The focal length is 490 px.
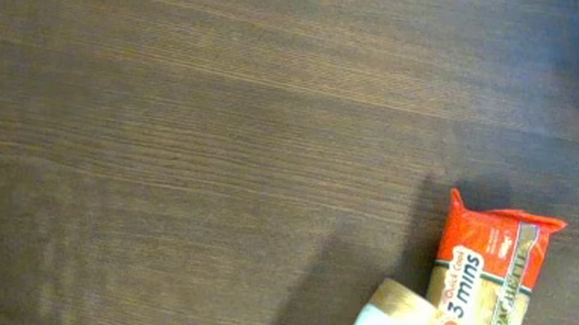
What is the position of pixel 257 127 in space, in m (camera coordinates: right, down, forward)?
(-0.029, -0.030, 0.442)

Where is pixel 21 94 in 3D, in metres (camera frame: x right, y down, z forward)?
(-0.233, -0.060, 0.411)

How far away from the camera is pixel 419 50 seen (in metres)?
0.486

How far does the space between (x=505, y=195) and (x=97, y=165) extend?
370 millimetres

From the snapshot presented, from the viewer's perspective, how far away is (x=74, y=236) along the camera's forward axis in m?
0.395

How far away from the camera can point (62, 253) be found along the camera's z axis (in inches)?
15.36

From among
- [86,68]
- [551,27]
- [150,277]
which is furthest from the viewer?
[551,27]

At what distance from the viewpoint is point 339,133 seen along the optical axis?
1.493ft

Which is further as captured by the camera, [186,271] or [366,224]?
[366,224]

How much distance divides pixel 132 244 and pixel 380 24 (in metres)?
0.305

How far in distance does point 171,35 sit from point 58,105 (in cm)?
11.8

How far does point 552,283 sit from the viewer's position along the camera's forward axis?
462mm

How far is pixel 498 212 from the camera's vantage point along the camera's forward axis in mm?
427

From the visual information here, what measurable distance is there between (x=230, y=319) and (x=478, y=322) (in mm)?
201

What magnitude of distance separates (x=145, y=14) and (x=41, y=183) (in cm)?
17.8

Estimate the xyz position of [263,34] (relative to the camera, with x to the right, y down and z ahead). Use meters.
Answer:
(-0.025, -0.117, 0.462)

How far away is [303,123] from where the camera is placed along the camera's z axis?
0.451m

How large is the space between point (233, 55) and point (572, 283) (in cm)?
37.3

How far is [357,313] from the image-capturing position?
0.424 m

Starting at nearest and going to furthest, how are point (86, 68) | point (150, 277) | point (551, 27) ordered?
point (150, 277), point (86, 68), point (551, 27)

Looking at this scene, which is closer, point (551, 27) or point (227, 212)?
point (227, 212)

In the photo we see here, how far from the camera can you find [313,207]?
1.432 ft
